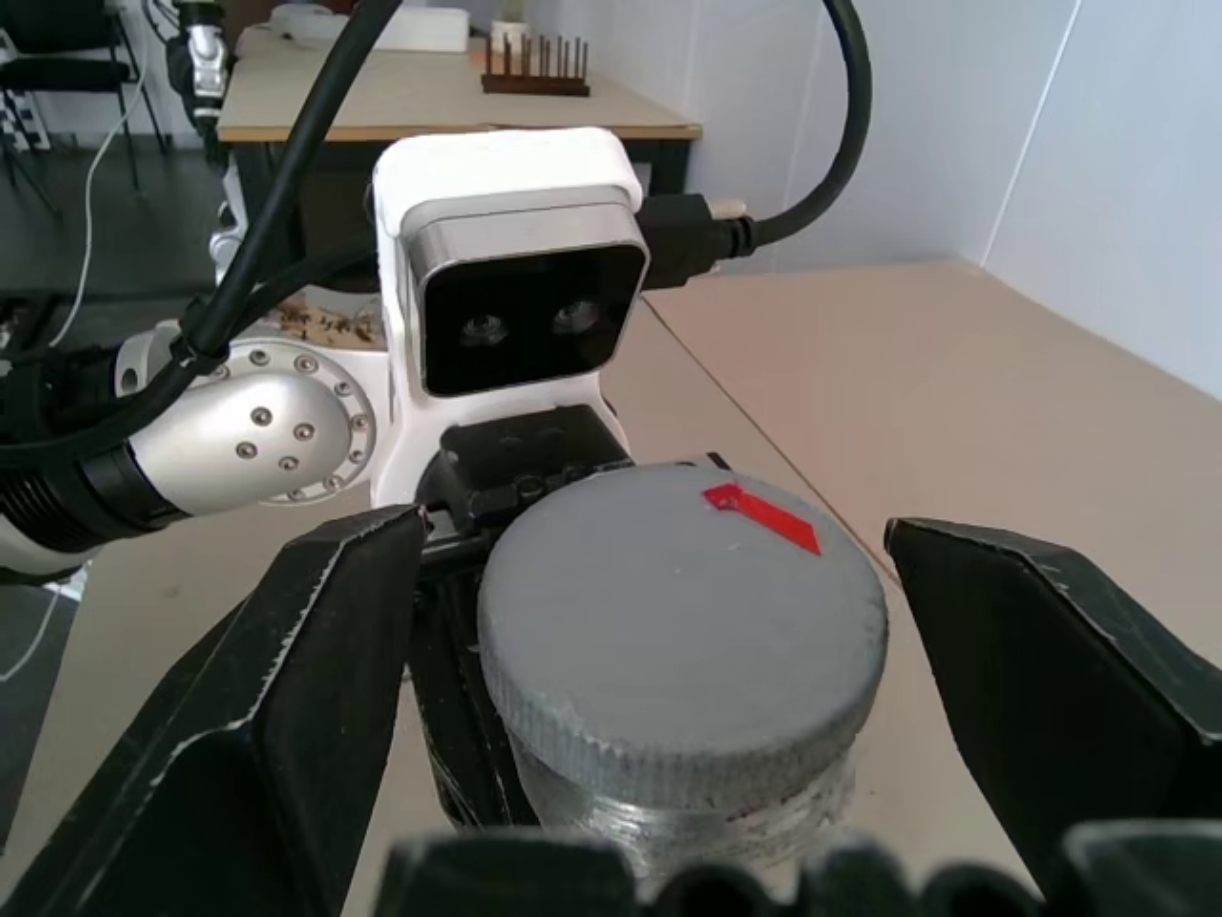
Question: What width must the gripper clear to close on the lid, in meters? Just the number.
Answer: 0.048

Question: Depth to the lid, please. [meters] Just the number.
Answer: 0.084

